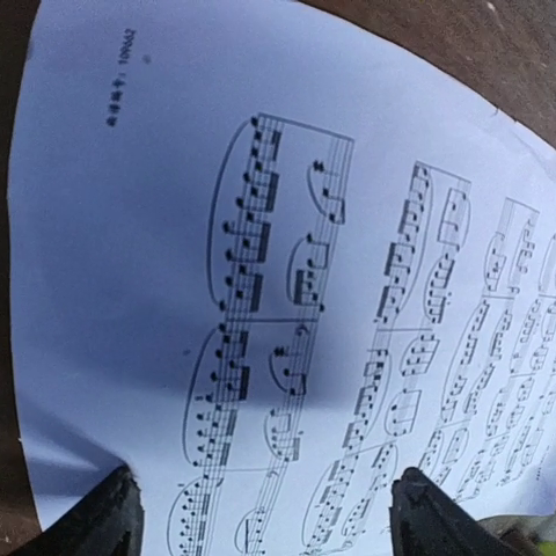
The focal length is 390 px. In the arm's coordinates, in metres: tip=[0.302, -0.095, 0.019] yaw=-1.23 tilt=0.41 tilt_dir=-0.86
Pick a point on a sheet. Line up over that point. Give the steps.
Sheet: at (307, 277)
Going straight down, the gripper lands at: (249, 462)
Offset right in the picture ≈ 0.016 m
Offset up in the picture ≈ 0.054 m
Picture right, in the arm's axes = (cos(yaw), sin(yaw)) = (cos(-1.23), sin(-1.23)) = (0.334, -0.942)
Picture up, in the arm's axes = (-sin(yaw), cos(yaw)) = (0.942, 0.334)
Move = offset right * picture right + offset up * picture up = 0.016 * (0.334, -0.942) + 0.054 * (0.942, 0.334) = (0.056, 0.003) m
New position = tip + move = (0.302, -0.095) + (0.056, 0.003) = (0.358, -0.092) m
Length of the move = sqrt(0.056^2 + 0.003^2) = 0.056 m
Lined up before moving (within 0.02 m)? 0.056 >= 0.02, so no
